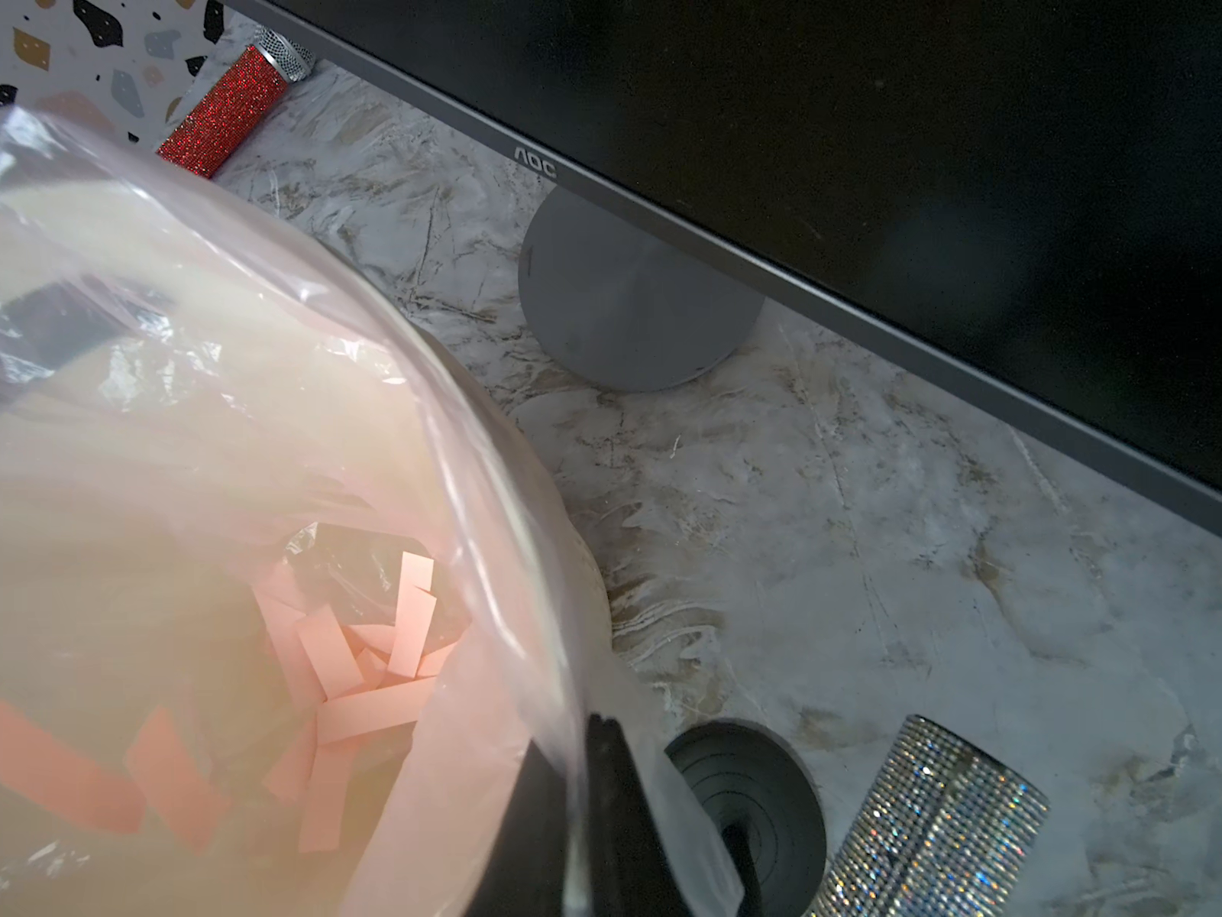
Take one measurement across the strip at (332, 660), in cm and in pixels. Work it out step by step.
True size ≈ 4.9 cm
Opposite edges: (311, 615), (347, 692)
Size in the image = √((347 - 311)² + (692 - 615)²) = 85 px
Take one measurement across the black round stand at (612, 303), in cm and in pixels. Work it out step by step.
True size ≈ 18.3 cm
Opposite edges: (520, 255), (719, 360)
Size in the image = √((719 - 520)² + (360 - 255)²) = 225 px
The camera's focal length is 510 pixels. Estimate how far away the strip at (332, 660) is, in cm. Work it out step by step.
Depth = focal length · true size / size in the image = 510 · 4.9 / 85 = 29.4 cm
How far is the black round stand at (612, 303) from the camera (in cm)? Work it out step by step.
Depth = focal length · true size / size in the image = 510 · 18.3 / 225 = 41.5 cm
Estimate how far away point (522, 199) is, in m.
0.45
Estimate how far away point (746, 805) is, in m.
0.33
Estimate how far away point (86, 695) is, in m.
0.21
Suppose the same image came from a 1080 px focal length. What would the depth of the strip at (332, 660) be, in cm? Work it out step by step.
Depth = focal length · true size / size in the image = 1080 · 4.9 / 85 = 62.3 cm
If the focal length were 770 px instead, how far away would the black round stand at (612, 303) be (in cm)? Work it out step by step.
Depth = focal length · true size / size in the image = 770 · 18.3 / 225 = 62.6 cm
